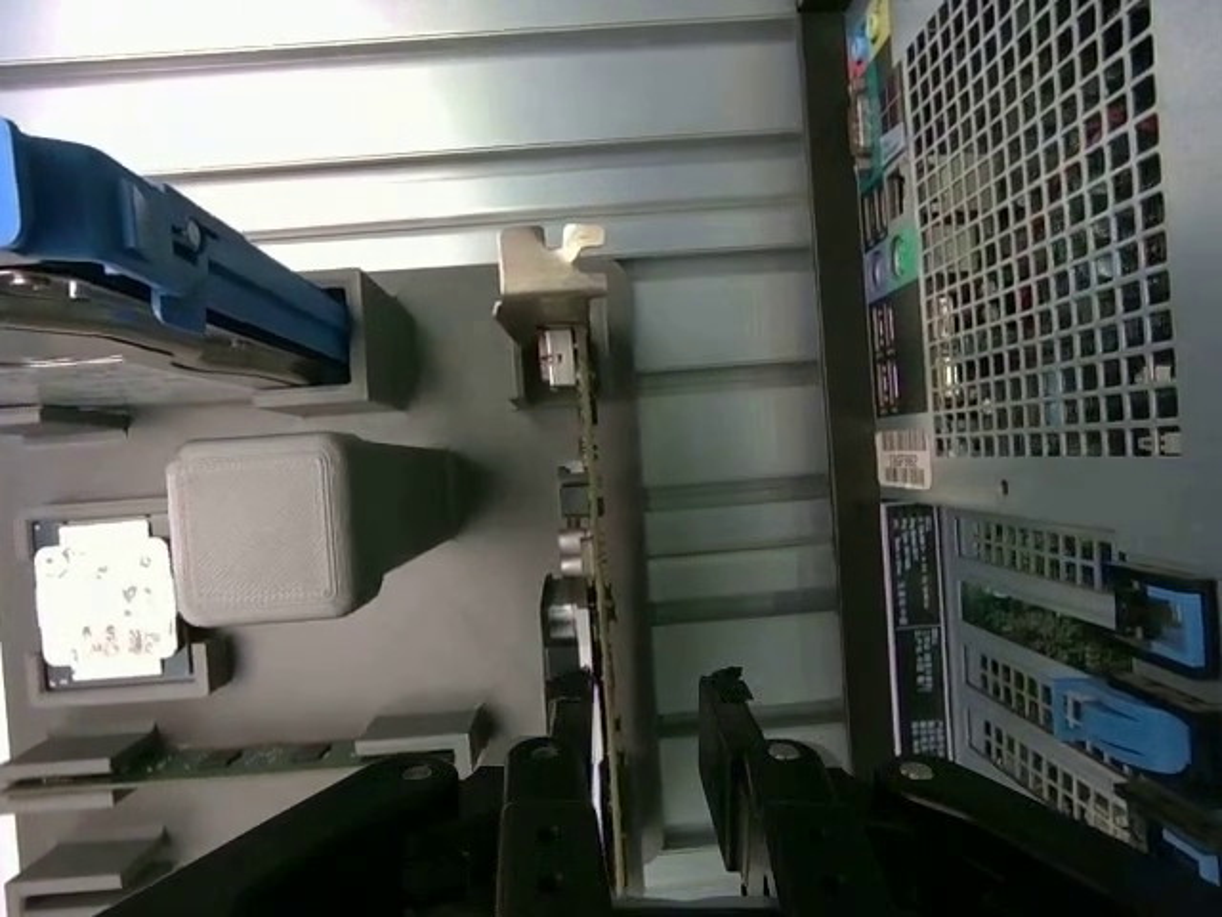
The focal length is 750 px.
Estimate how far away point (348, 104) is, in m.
0.257
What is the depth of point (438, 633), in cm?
25.4
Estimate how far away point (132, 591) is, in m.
0.235
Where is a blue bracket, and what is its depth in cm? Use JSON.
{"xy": [1131, 730], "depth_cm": 12.6}
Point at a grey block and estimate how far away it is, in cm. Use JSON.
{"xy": [291, 526], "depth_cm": 11.2}
